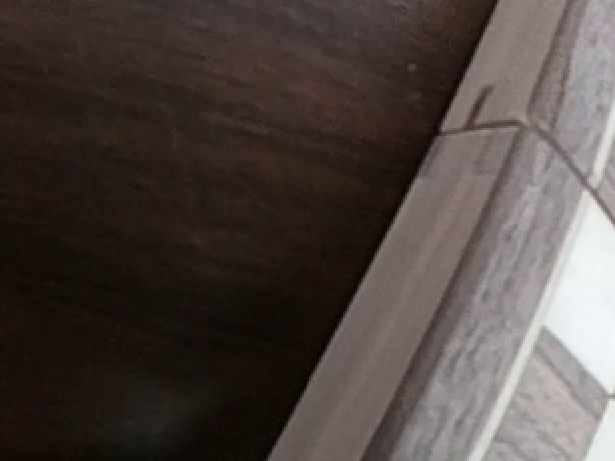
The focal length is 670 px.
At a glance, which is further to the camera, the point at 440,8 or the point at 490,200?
the point at 440,8

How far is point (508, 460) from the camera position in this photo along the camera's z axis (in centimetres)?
10.8

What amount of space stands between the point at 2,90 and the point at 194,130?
3.1 centimetres

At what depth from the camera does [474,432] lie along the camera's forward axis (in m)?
0.103

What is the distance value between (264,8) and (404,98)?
0.033 metres

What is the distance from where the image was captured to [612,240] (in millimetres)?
125

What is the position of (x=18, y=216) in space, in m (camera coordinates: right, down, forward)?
(-0.041, -0.003, 0.089)

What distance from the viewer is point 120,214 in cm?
9.8

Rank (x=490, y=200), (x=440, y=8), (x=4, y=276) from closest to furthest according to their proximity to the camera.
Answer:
(x=4, y=276)
(x=490, y=200)
(x=440, y=8)

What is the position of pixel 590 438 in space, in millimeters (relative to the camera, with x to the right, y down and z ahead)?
(57, 40, 122)

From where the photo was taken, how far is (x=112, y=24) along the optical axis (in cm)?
9.7

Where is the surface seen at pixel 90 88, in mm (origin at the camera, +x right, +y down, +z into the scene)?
(-32, -22, 96)

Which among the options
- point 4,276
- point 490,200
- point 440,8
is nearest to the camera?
point 4,276

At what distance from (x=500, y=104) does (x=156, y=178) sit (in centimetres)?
6.4

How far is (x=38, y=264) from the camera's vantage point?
3.58 inches

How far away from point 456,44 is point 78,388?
100 mm

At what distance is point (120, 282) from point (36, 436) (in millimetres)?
26

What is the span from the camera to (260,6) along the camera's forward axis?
0.112 m

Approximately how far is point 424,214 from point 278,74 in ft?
0.116

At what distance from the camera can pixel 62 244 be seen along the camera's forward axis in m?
0.093

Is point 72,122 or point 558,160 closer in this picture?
point 72,122

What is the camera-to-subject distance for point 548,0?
0.424ft
